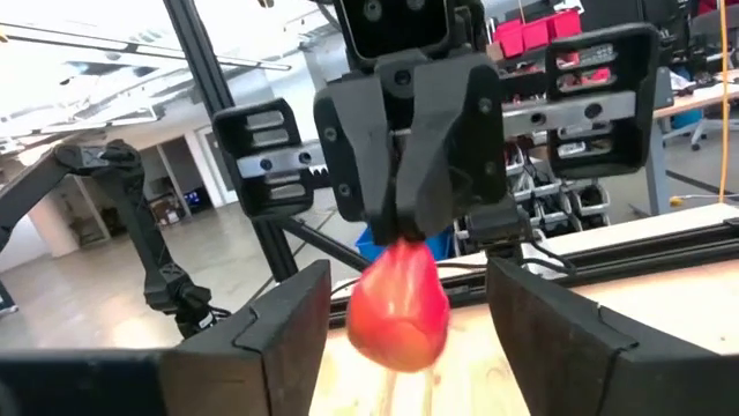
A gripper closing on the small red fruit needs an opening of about 0.023 metres.
